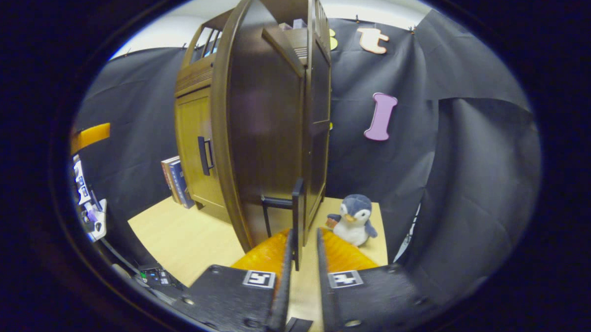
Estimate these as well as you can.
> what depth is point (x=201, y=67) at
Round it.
About 0.37 m.
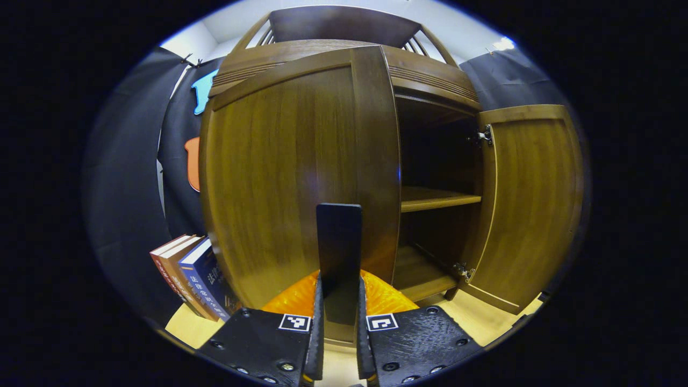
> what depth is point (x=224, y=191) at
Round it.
About 0.18 m.
